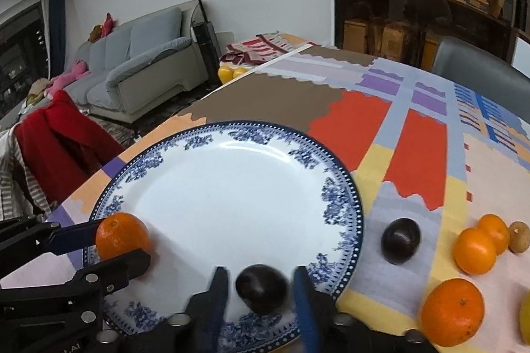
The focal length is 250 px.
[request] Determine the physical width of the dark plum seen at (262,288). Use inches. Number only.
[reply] 0.9
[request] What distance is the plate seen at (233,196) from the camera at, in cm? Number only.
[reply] 19.4
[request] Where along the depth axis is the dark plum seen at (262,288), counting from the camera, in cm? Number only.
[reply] 11.5
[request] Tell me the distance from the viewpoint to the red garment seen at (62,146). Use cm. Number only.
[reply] 34.1
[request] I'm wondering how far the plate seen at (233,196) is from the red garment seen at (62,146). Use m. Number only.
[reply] 0.395
